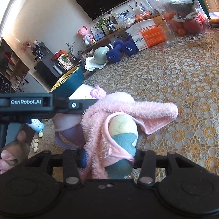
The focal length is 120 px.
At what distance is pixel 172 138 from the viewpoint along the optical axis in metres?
0.166

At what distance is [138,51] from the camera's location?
481mm

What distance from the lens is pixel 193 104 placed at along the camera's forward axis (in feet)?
0.592

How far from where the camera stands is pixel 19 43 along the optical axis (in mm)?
2293

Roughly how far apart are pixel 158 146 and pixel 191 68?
0.204 metres

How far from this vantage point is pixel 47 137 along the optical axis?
424 millimetres

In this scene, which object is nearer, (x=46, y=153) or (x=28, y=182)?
(x=28, y=182)

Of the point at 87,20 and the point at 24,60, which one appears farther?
the point at 24,60

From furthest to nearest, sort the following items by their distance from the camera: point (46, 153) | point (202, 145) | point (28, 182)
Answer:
point (202, 145), point (46, 153), point (28, 182)

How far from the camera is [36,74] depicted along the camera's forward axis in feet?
8.977

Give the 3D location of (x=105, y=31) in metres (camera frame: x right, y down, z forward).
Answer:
(-0.074, -1.287, 1.772)

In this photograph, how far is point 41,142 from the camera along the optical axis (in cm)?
42.9

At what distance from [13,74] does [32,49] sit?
152.0 cm

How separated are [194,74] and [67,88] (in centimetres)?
48.2

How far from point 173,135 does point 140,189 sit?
0.144m

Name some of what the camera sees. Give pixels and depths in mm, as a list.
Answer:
- plush toy [121,133]: 103 mm

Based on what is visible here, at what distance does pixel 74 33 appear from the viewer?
6.500 ft

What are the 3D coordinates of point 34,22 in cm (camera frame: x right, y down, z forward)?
(-160.6, -189.6, 184.7)
